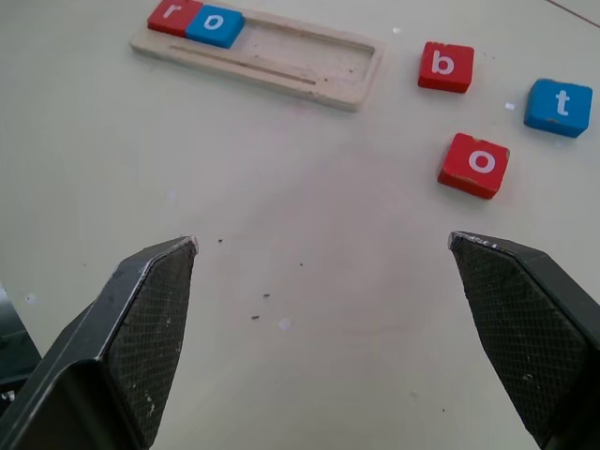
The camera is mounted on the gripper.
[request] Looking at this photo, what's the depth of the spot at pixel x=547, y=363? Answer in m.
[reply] 0.065 metres
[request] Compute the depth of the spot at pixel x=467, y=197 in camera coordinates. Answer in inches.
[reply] 8.0 inches
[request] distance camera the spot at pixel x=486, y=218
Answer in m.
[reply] 0.196 metres
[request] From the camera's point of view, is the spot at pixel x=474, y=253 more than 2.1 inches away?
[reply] yes
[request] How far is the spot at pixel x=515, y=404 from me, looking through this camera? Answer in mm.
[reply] 74 millimetres
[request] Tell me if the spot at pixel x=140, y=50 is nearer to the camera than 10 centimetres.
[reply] no
